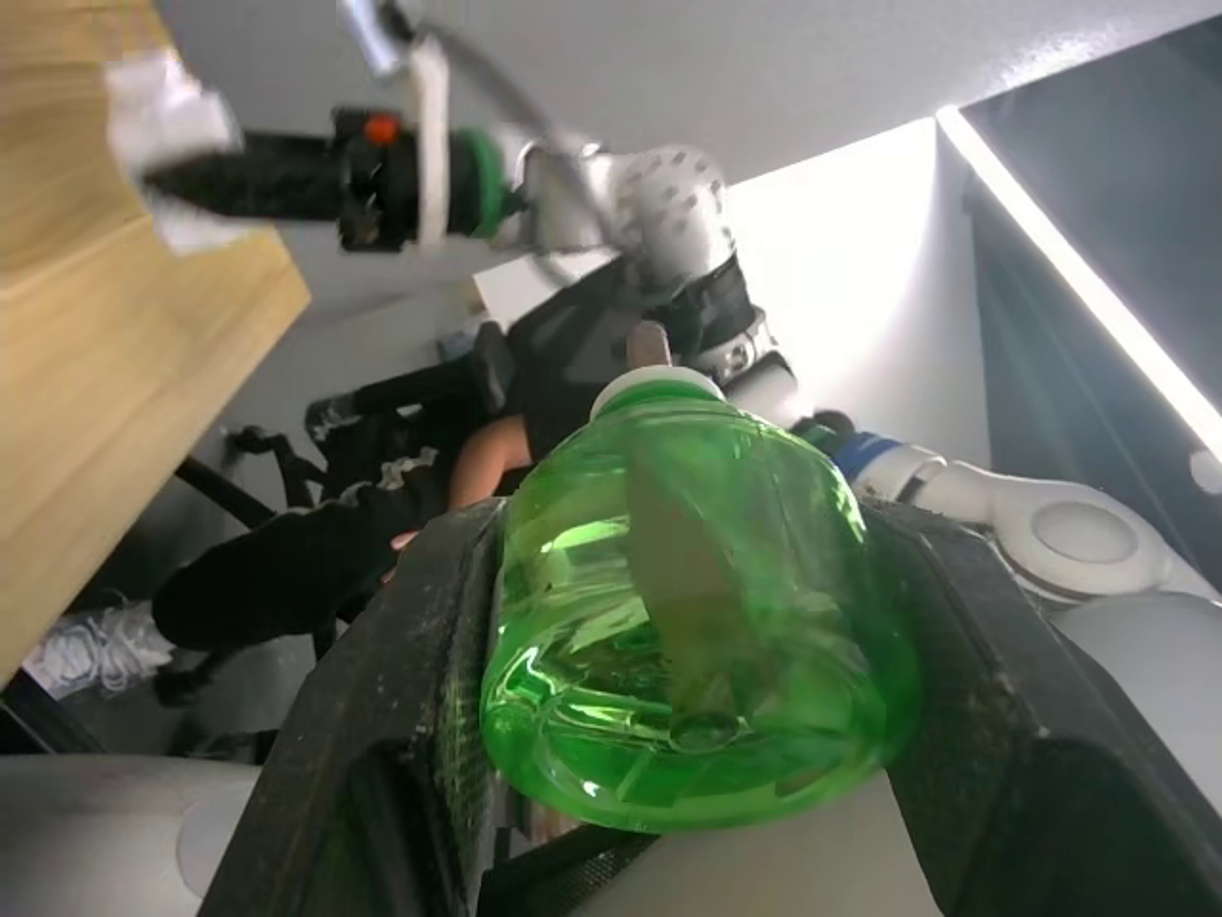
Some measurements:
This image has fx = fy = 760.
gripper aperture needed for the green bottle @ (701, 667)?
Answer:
4.0 cm.
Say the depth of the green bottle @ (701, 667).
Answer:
7.2 cm.
